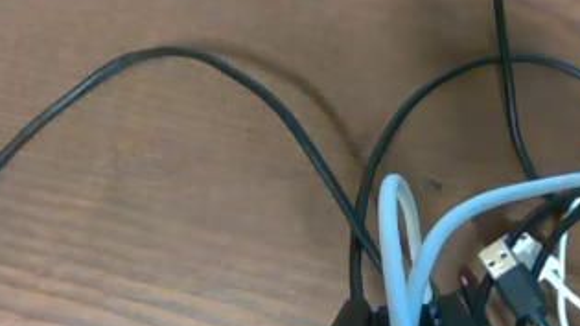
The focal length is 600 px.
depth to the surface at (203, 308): 27.2 centimetres
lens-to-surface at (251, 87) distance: 29.5 centimetres
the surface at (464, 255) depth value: 26.7 centimetres
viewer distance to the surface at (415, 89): 29.0 centimetres
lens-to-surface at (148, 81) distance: 30.0 centimetres
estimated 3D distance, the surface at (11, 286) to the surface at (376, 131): 17.0 centimetres
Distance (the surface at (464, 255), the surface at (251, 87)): 12.8 centimetres
